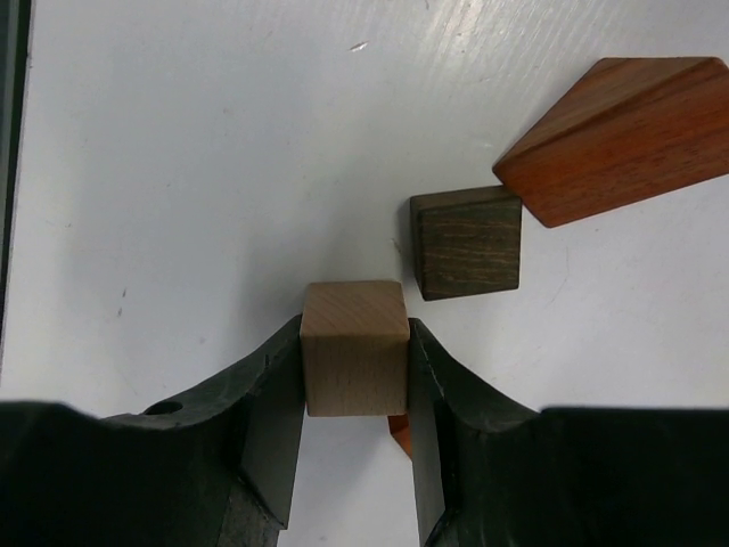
In three-dimensional space, how far apart are the reddish wedge block seen at column 621, row 137 and the dark brown cube seen at column 467, row 242? A rough figure will do. Answer: 2 in.
The dark brown cube seen at column 467, row 242 is it farther from camera than the reddish wedge block seen at column 621, row 137? (yes/no) Answer: Yes.
Need depth of the light tan cube seen at column 354, row 348 from the camera. A rough figure will do. Answer: 5 in.
